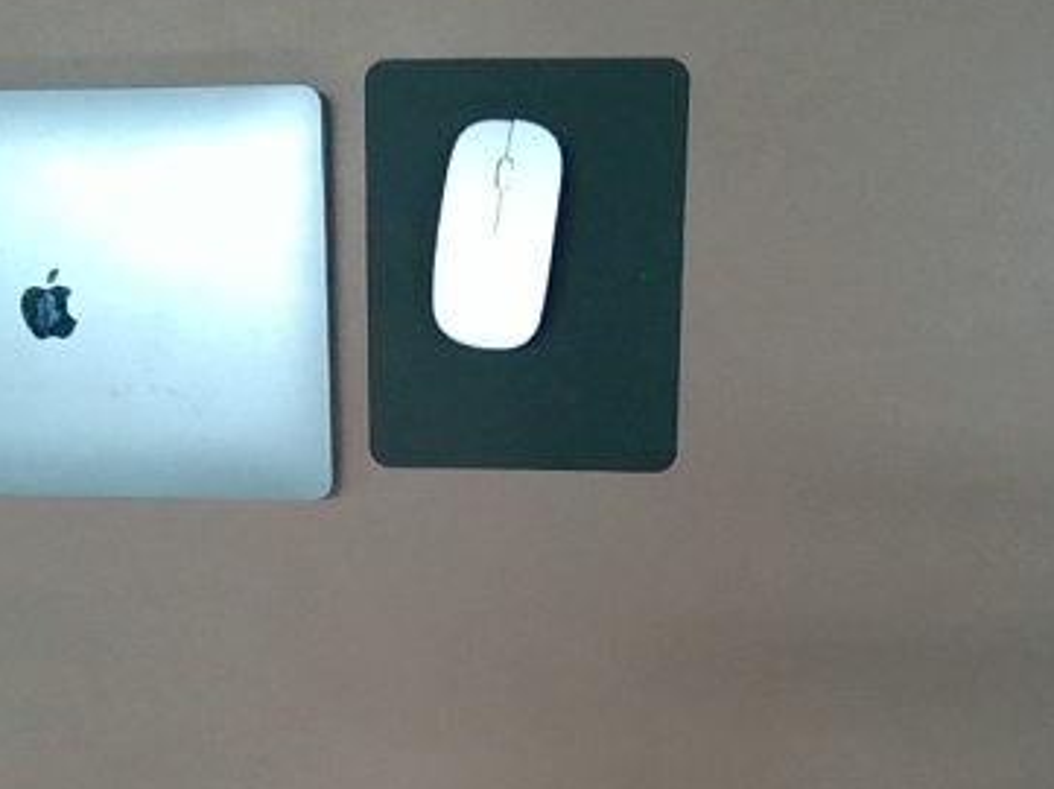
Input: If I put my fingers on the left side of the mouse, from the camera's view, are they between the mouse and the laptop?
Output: yes
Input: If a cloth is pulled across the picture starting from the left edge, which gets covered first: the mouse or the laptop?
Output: the laptop
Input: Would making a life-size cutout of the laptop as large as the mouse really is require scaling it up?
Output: no
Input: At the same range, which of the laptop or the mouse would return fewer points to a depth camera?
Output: the mouse
